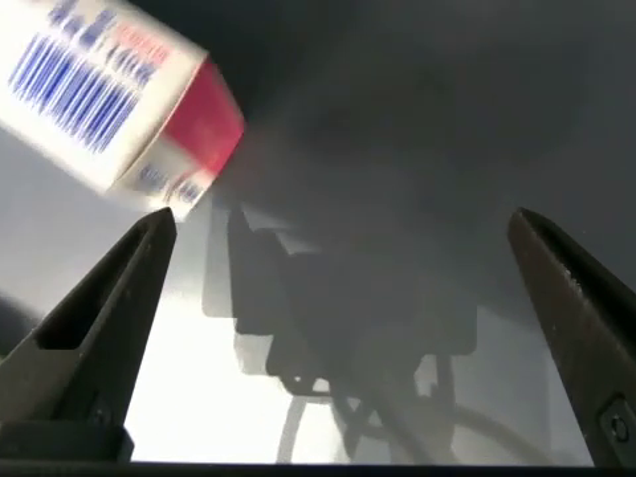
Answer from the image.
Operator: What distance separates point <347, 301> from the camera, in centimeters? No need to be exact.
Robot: ~17 centimeters
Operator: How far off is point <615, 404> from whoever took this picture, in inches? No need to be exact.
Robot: ~3 inches
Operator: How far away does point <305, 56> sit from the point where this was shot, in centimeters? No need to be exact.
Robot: ~17 centimeters
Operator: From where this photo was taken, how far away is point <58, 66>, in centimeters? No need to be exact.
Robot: ~10 centimeters
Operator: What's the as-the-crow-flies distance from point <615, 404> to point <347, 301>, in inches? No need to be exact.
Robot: ~4 inches
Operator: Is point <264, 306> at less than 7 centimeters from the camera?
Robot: no
